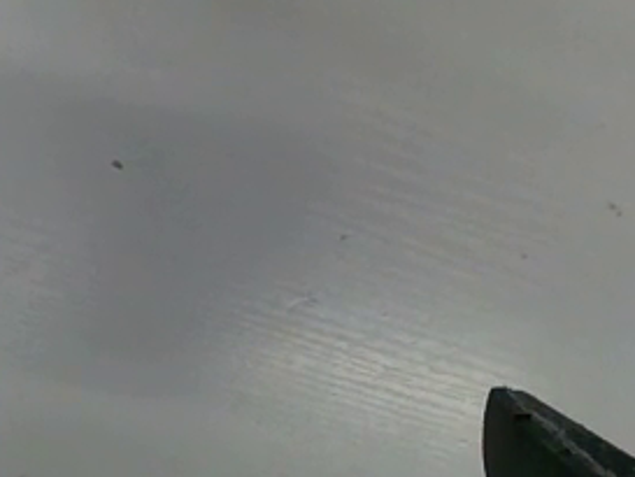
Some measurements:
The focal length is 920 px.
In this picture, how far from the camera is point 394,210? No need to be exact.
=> Roughly 29 cm
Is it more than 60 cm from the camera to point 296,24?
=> No
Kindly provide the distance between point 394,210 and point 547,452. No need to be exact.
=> Roughly 18 cm
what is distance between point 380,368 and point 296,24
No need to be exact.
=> Roughly 12 cm
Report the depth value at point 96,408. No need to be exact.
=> Roughly 29 cm
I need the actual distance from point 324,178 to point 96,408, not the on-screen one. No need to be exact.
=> Roughly 10 cm
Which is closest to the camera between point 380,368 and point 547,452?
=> Point 547,452
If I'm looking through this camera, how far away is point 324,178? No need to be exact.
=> Roughly 28 cm
